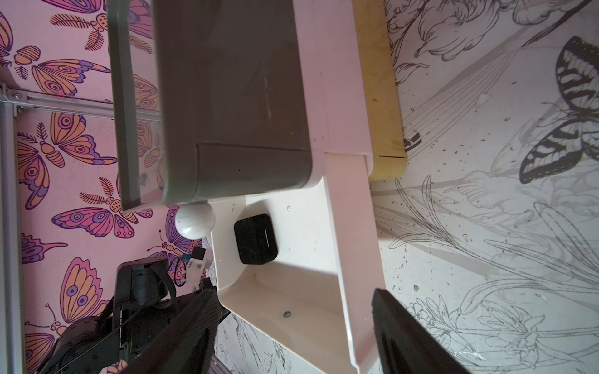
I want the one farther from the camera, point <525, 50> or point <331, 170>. Point <525, 50>.
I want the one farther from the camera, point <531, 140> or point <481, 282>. Point <481, 282>.
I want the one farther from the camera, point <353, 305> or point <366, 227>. Point <366, 227>.
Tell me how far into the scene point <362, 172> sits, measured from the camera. 15.8 centimetres.
